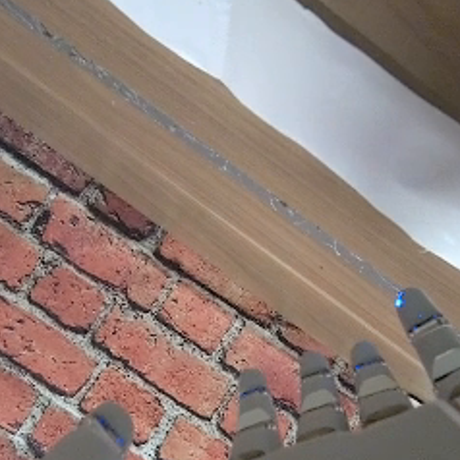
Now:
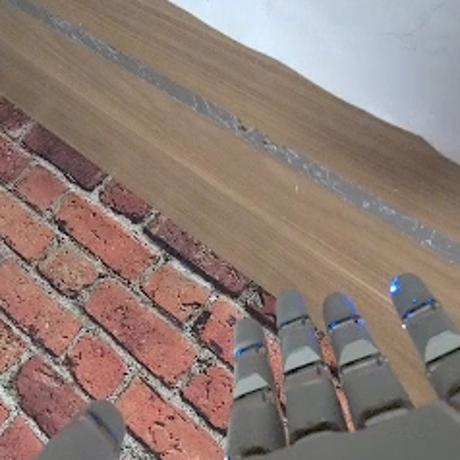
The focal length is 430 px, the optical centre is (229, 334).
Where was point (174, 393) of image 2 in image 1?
[21, 296]
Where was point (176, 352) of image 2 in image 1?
[18, 255]
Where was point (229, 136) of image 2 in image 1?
[36, 37]
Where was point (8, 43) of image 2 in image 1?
out of view
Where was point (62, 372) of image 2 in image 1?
out of view
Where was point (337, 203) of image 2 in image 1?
[150, 123]
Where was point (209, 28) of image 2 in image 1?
out of view
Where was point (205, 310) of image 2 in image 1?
[46, 209]
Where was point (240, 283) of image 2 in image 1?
[80, 179]
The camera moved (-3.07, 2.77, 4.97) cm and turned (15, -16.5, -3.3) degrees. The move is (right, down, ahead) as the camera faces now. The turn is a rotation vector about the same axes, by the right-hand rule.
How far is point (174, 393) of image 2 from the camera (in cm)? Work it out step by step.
In image 1: (21, 296)
Lens distortion: small, but non-square pixels can throw off triangulation
Depth ~ 53.6 cm
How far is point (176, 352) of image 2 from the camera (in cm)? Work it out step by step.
In image 1: (18, 255)
Lens distortion: small, but non-square pixels can throw off triangulation
Depth ~ 55.3 cm
